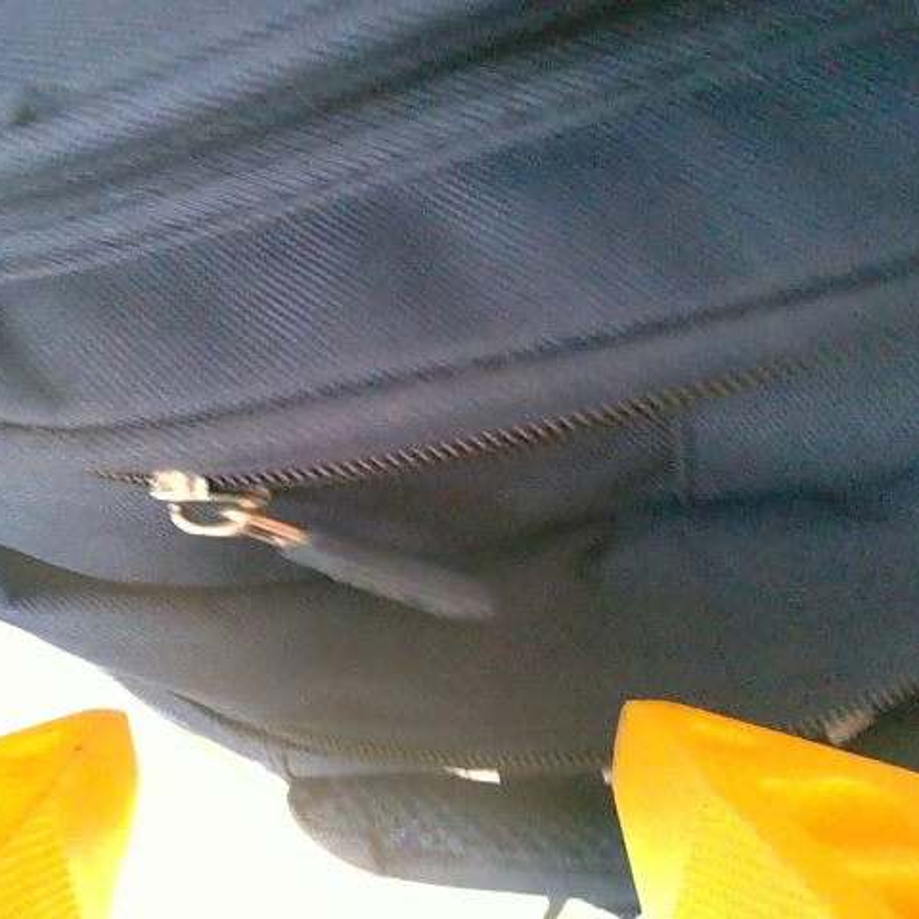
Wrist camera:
TCP correction for the bag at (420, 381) (centimeters): right 0.5, then up 4.3
fingertip plane to the bag (centimeters): 1.2
